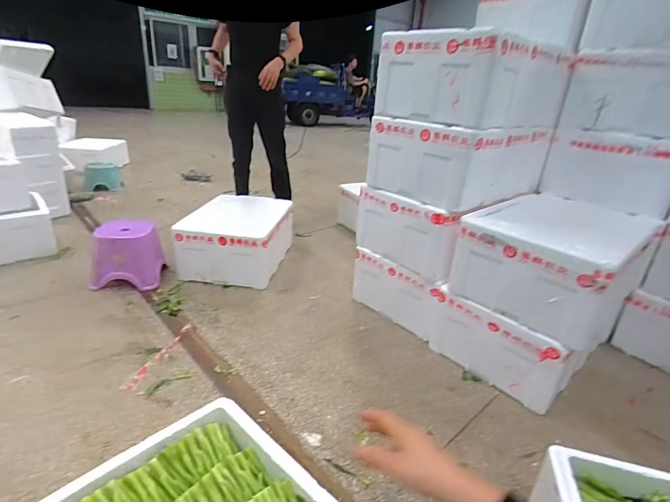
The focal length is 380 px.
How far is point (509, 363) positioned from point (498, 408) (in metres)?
0.14

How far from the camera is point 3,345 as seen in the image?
129.1cm

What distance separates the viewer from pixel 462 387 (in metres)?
1.26

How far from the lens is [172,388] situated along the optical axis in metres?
1.16

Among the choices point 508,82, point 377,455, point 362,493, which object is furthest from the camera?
point 508,82

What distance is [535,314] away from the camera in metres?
1.09

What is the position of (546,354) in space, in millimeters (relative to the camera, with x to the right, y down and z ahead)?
(609, 298, 1098)

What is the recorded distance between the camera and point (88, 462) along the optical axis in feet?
3.04

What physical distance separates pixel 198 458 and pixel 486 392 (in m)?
0.90

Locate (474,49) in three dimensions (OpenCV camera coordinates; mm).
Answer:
(402, -582, 1102)

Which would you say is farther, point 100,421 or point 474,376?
point 474,376

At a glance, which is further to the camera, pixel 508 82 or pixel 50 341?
pixel 50 341

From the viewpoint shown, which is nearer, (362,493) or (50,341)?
(362,493)

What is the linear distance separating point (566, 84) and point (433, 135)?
0.69 m

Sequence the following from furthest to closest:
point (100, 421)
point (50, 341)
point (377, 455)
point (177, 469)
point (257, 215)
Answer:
point (257, 215), point (50, 341), point (100, 421), point (177, 469), point (377, 455)

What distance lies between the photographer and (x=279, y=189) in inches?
96.77

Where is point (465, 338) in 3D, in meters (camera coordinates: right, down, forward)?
(0.447, 0.299, 1.304)

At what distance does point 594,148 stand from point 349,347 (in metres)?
1.20

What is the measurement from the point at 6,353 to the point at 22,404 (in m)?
0.31

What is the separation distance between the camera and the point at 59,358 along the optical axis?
1.23 metres

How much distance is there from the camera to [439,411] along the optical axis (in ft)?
3.66

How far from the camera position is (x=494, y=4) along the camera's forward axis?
1.64 meters

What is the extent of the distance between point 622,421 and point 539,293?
0.51 m
